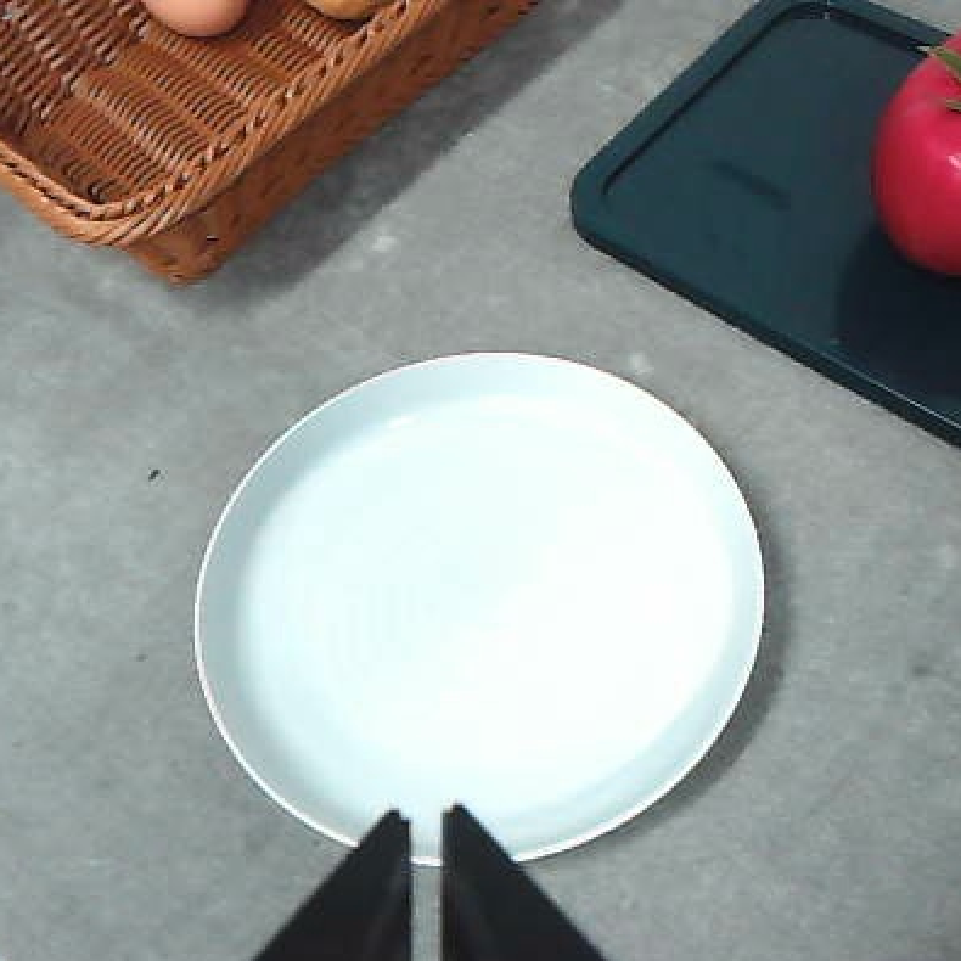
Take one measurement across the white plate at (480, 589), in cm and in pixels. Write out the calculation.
Physical size ≈ 18.4 cm
Edges: (197, 620), (763, 593)
Size in pixels = √((763 - 197)² + (620 - 593)²) = 567 px
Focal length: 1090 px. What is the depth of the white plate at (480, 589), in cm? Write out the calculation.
Depth = focal length × physical size / size in pixels = 1090 × 18.4 / 567 = 35.4 cm
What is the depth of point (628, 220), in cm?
43.5
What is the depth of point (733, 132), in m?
0.447
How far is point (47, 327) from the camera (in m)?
0.469
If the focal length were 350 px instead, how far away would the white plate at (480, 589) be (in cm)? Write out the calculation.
Depth = focal length × physical size / size in pixels = 350 × 18.4 / 567 = 11.4 cm
